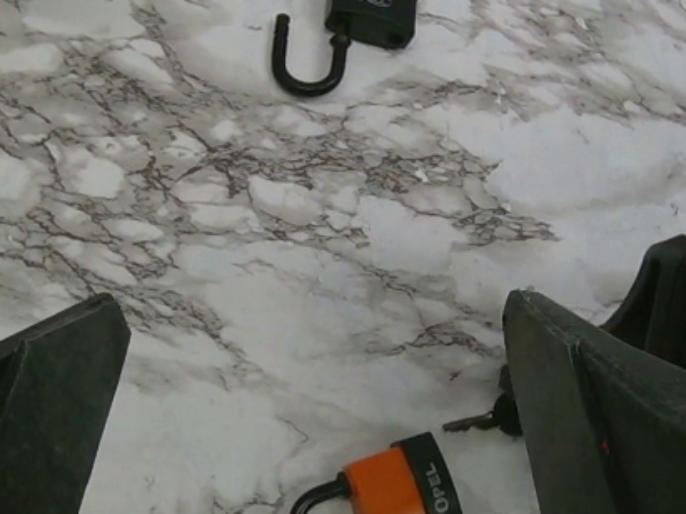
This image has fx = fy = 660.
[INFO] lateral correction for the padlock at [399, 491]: 30 millimetres to the right
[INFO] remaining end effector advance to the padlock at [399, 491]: 9 millimetres
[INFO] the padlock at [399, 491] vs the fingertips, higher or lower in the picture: lower
